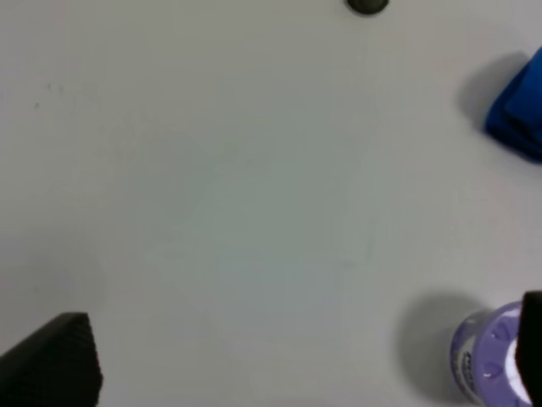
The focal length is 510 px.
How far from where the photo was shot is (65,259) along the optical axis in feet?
1.139

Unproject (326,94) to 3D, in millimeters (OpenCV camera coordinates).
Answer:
(43, -81, 396)

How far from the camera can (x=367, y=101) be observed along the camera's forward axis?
0.397m

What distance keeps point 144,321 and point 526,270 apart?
26.9 centimetres

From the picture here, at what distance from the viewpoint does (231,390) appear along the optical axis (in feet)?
1.087

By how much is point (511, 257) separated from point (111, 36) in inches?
13.35

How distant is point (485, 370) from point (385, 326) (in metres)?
0.069

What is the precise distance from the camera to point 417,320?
355 millimetres

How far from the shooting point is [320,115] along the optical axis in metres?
0.391

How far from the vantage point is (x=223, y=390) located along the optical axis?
1.086 feet

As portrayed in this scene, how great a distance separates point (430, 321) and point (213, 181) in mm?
179

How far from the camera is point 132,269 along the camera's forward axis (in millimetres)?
348

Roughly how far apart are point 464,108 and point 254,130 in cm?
16.4

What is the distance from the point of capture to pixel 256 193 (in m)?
0.370

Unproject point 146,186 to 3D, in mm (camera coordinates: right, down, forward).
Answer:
(-87, -9, 365)

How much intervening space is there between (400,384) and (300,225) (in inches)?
4.86

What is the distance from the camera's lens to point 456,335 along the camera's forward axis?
0.348 meters

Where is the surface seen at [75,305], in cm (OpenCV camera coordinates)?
(-12.7, 6.9, 33.9)
